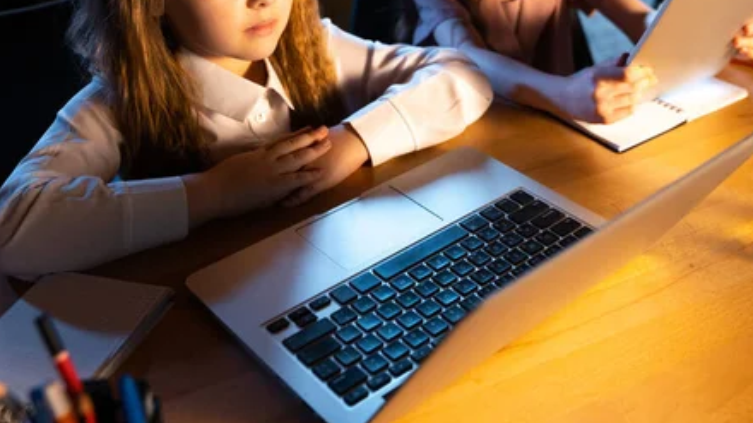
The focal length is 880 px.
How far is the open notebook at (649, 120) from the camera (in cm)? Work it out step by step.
Edge pixels: (593, 138), (743, 88)
Physical size: about 20.7 cm
Size in the image = sqrt((743 - 593)^2 + (138 - 88)^2) = 158 px
Depth = focal length * physical size / size in the image = 880 * 20.7 / 158 = 115.3 cm
